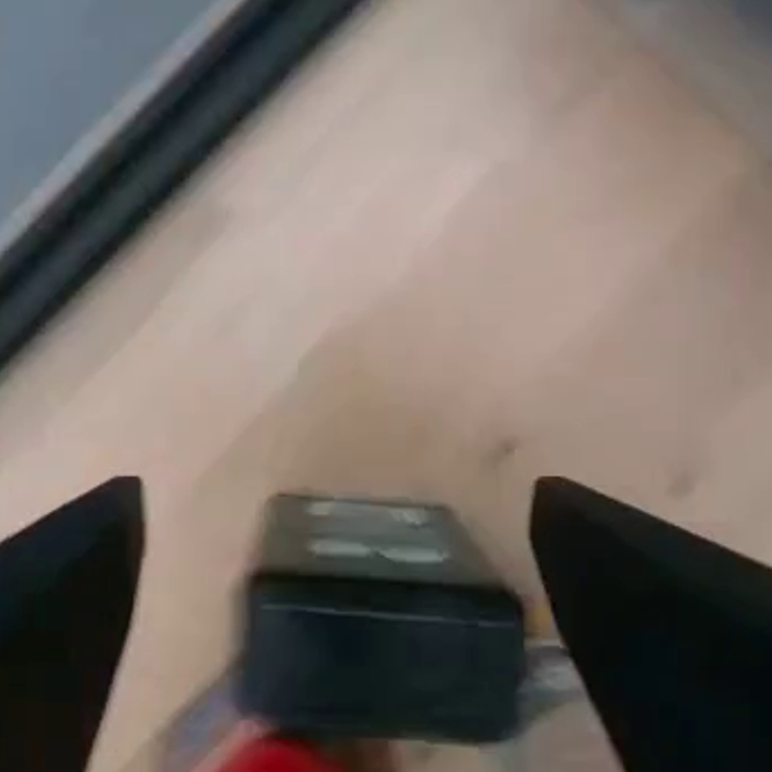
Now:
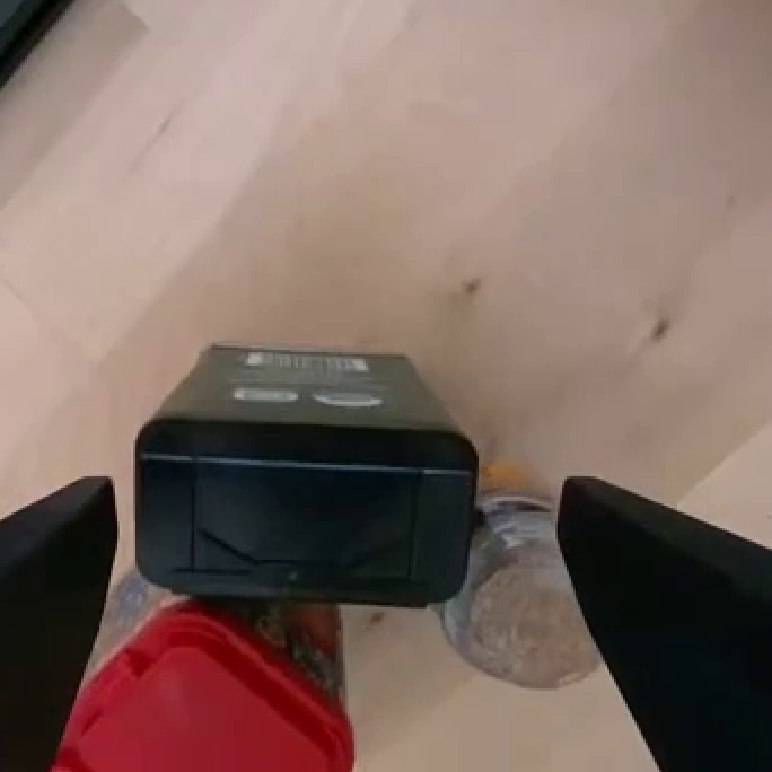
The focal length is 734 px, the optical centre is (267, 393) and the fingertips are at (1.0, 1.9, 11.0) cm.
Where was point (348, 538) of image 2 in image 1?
[414, 681]
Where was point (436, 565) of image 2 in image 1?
[491, 707]
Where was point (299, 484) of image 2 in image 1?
[371, 631]
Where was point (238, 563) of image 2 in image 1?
[318, 699]
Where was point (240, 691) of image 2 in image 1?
out of view
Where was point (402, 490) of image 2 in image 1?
[459, 639]
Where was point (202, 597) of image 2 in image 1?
[286, 728]
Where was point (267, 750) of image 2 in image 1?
out of view
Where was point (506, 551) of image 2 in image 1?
[549, 696]
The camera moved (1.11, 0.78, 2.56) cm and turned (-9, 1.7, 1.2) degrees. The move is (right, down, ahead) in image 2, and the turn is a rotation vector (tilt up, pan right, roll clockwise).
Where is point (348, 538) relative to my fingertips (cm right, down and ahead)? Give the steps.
In image 1: (414, 681)
Lens distortion: small
With the camera's turn undone = (414, 681) rotated by (9, -1.7, -1.2) degrees = (390, 551)
Disparity in x = 390 - 348 = 42 px
Pixels from centre = 390 - 267 = 123 px
Depth = (focal length * move right - pixels from centre * move ahead) / disparity = (734 * 1.11 - 123 * 2.56) / 42 = (814.74 - 314.88) / 42 = 499.86 / 42 = 11.9 cm
Right of the camera = (x - centre x) * depth / focal length = (348 - 267) * 11.9 / 734 = 1.3 cm
Down from the camera = (y - centre y) * depth / focal length = (538 - 393) * 11.9 / 734 = 2.4 cm
Offset = (right, down, depth) - fingertips = (1.3, 2.4, 11.9) - (1.0, 1.9, 11.0) = (0.3, 0.5, 0.9) cm
Between the fingers? maybe
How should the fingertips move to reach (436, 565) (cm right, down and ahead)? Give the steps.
In image 1: (491, 707)
Lens distortion: small
With the camera's turn undone = (491, 707) rotated by (9, -1.7, -1.2) degrees = (462, 572)
Disparity in x = 462 - 436 = 26 px
Pixels from centre = 462 - 267 = 195 px
Depth = (focal length * move right - pixels from centre * move ahead) / disparity = (734 * 1.11 - 195 * 2.56) / 26 = (814.74 - 499.2) / 26 = 315.54 / 26 = 12.1 cm
Right of the camera = (x - centre x) * depth / focal length = (436 - 267) * 12.1 / 734 = 2.8 cm
Down from the camera = (y - centre y) * depth / focal length = (565 - 393) * 12.1 / 734 = 2.8 cm
Offset = (right, down, depth) - fingertips = (2.8, 2.8, 12.1) - (1.0, 1.9, 11.0) = (1.8, 0.9, 1.1) cm
Between the fingers? maybe
